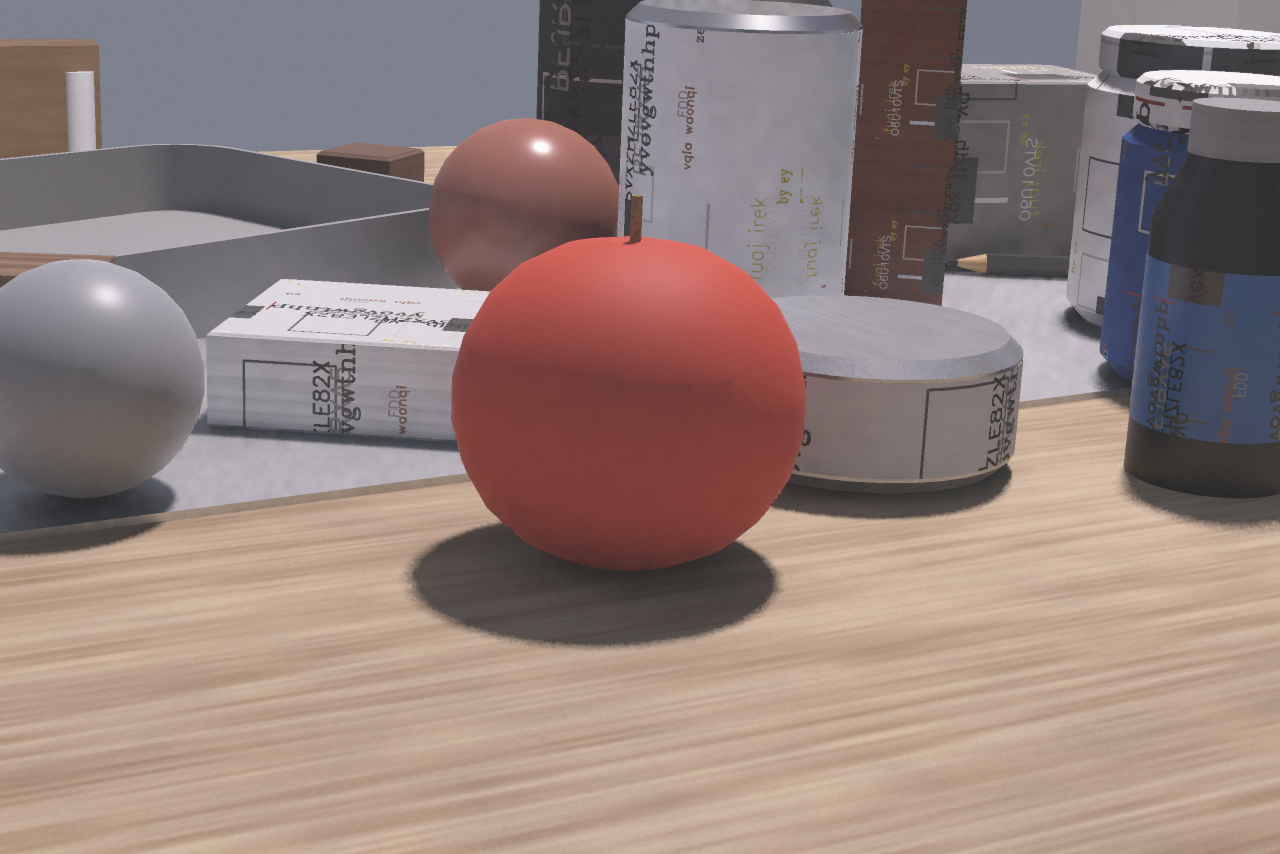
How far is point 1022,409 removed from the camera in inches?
24.03

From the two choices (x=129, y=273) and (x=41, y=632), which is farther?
(x=129, y=273)

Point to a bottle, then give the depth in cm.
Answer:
[1213, 313], 52.0 cm

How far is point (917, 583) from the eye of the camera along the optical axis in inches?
18.02

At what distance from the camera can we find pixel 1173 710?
0.39 metres

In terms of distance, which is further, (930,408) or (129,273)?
(930,408)

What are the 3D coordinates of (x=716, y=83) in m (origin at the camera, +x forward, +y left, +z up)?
(0.602, -0.023, 0.102)

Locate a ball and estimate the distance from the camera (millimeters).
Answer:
(93, 378), 455 millimeters

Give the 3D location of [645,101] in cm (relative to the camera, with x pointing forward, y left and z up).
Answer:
(61.7, -0.2, 10.0)

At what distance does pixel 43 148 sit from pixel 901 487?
64.01 inches

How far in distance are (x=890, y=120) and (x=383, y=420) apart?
0.23 meters

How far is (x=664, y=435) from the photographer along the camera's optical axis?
419mm

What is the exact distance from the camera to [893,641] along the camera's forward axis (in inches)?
16.64

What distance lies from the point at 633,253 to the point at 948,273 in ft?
1.26

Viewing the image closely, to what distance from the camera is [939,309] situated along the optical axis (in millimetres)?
567

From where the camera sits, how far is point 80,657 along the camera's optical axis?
15.61 inches

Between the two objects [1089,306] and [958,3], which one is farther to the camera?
[1089,306]

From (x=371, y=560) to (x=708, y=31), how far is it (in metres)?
0.22

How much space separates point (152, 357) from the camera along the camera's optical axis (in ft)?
1.52
